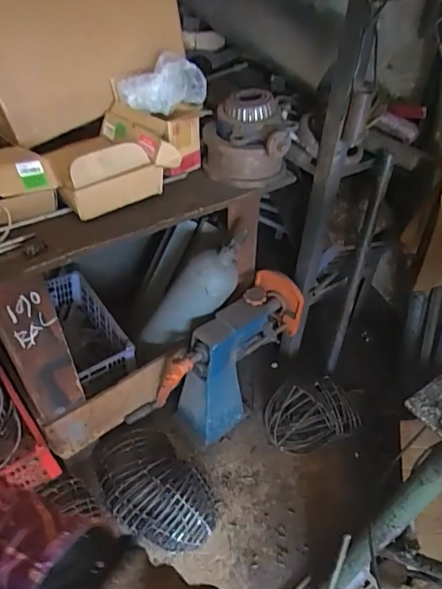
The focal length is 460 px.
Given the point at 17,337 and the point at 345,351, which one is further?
the point at 345,351

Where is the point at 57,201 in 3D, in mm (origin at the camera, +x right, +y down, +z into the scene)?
(-374, -208, 1094)

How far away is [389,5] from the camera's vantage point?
138.6 centimetres

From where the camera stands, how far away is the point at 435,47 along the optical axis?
4.603 ft

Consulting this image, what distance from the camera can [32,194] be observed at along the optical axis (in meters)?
1.04

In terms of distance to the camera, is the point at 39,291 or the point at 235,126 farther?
the point at 235,126

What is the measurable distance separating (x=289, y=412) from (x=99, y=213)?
2.857ft

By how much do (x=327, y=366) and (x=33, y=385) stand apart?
3.174 feet

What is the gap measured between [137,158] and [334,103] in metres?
0.60

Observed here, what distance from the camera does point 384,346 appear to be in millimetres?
1873

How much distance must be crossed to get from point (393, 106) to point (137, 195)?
91.5 cm

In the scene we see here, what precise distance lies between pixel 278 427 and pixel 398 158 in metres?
0.89

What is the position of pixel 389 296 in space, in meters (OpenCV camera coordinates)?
(0.660, 0.015, 1.801)

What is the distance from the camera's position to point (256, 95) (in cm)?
125.1

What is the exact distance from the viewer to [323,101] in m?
1.62

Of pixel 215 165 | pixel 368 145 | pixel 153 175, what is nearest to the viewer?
pixel 153 175

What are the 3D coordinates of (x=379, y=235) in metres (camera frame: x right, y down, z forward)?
(0.537, -0.193, 1.583)

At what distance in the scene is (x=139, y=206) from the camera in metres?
1.13

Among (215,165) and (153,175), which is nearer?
(153,175)

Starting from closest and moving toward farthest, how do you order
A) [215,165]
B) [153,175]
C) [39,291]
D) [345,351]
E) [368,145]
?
[39,291], [153,175], [215,165], [368,145], [345,351]

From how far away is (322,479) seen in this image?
4.637 ft

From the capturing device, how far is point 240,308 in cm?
137.6

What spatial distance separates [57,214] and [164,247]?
1.897 ft
